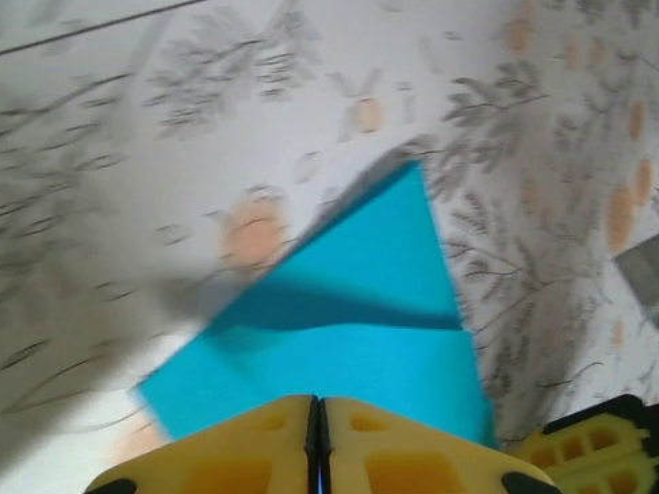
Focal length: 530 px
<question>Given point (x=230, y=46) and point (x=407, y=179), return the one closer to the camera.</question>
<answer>point (x=230, y=46)</answer>
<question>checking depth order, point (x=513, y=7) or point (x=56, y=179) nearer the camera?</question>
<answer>point (x=56, y=179)</answer>
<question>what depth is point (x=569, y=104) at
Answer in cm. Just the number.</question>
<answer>23.1</answer>
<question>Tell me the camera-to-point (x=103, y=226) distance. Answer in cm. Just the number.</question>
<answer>9.7</answer>
